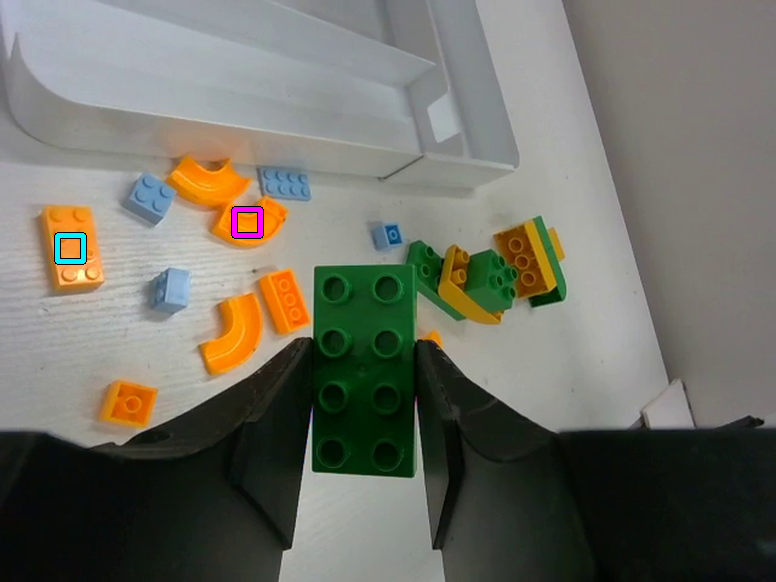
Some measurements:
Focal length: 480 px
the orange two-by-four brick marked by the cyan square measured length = 0.034 m
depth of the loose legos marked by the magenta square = 0.245 m
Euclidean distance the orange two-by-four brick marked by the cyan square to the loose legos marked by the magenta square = 0.083 m
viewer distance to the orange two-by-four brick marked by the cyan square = 0.182 m
